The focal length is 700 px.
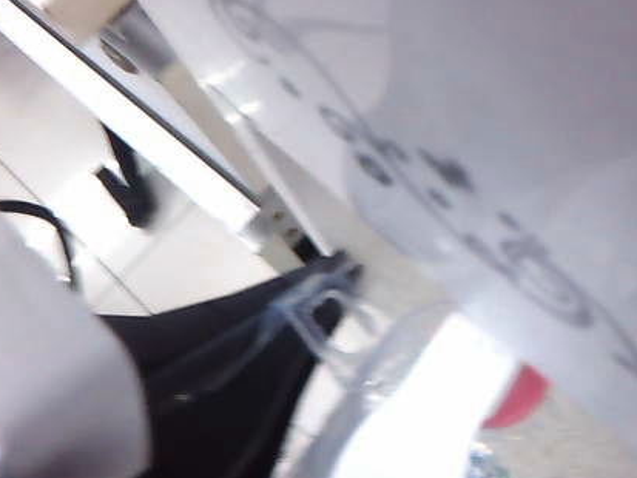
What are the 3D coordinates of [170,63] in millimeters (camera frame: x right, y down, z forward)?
(-66, -78, 316)

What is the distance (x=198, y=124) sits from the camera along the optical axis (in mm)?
362

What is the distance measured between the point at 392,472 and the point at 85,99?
0.430 metres

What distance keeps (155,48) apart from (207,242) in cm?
83.2

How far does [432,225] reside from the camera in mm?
90

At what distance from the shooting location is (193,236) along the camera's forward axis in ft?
3.724

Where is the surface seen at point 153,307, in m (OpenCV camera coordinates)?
(-0.255, 0.106, 1.109)

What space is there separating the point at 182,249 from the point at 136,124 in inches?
26.99

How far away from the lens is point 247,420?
16.8 cm

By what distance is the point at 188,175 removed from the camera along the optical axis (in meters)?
0.443

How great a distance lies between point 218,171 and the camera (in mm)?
440

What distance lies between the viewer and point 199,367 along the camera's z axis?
16.6cm

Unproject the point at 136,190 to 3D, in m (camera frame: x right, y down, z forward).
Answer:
(-0.305, -0.082, 1.194)

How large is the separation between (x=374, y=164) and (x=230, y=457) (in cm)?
10.0

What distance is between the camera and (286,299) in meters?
0.184

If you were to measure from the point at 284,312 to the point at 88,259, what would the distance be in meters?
1.062

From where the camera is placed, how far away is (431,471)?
11.0cm
